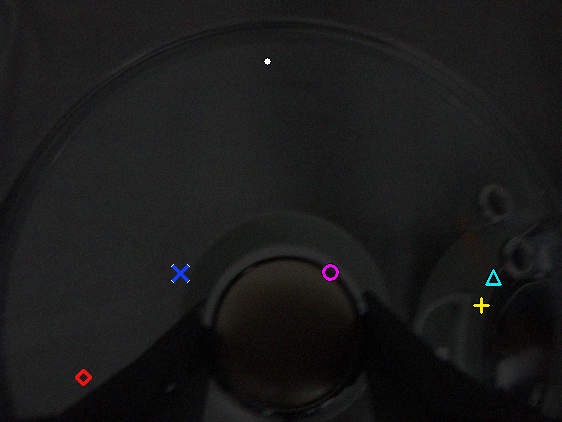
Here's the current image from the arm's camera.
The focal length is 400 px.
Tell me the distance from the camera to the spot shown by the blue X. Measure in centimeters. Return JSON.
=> {"value_cm": 41}
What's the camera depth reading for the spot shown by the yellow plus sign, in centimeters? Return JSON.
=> {"value_cm": 29}
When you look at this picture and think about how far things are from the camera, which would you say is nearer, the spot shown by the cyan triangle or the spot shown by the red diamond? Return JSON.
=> {"value": "spot shown by the cyan triangle"}
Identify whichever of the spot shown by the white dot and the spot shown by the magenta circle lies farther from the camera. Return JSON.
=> {"value": "spot shown by the white dot"}
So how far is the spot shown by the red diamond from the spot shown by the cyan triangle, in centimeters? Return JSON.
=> {"value_cm": 38}
